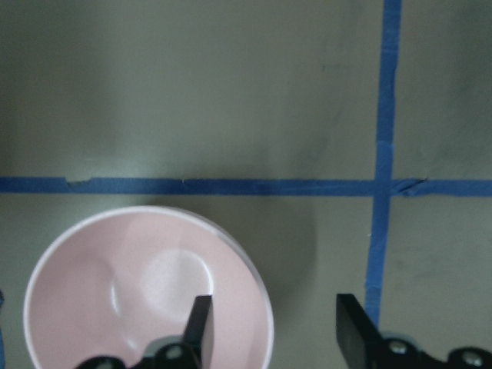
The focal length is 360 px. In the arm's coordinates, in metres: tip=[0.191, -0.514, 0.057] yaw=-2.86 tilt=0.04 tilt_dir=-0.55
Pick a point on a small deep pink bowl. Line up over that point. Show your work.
Small deep pink bowl: pixel (113, 287)
Spot straight below the gripper: (270, 271)
Gap right in the image ≈ -0.097 m
Gap up in the image ≈ -0.008 m
Image right, in the arm's axes = (cos(yaw), sin(yaw)) = (cos(-2.86), sin(-2.86)) = (-0.961, -0.278)
Image up, in the arm's axes = (-sin(yaw), cos(yaw)) = (0.278, -0.961)
Move = gap right × image right + gap up × image up = -0.097 × (-0.961, -0.278) + (-0.008) × (0.278, -0.961) = (0.091, 0.035) m
Target = tip + move = (0.191, -0.514) + (0.091, 0.035) = (0.282, -0.479) m
Length of the move = √(0.091² + 0.035²) = 0.097 m
Lined up before the move (within 0.02 m)? 0.097 ≥ 0.02, so no
